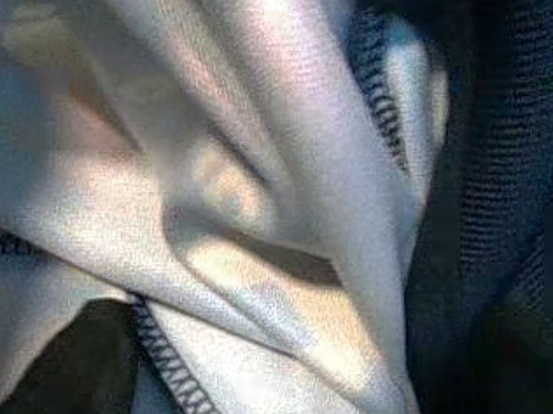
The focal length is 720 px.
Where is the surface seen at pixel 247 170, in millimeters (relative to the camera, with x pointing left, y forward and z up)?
(4, 93, 5)

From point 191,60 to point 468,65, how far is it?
3.2 centimetres

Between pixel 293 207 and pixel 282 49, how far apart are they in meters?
0.023

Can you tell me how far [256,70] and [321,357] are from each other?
38 mm

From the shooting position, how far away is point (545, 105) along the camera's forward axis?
8.3 cm

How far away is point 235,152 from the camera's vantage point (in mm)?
92

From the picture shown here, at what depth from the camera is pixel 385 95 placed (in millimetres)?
96

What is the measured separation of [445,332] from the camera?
0.087 metres

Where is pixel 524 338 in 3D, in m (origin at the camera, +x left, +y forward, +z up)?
(-0.028, 0.081, -0.015)

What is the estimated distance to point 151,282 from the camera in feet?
0.337

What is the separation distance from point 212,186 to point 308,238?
0.015 meters

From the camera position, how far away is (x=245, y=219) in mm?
95

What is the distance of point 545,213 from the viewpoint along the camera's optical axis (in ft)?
0.318

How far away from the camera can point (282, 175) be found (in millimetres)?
89

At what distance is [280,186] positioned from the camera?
0.090 metres

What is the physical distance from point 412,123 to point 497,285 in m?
0.024

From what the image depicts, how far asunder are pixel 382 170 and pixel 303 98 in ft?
0.048

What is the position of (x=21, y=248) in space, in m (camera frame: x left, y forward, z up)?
(0.038, 0.107, -0.006)
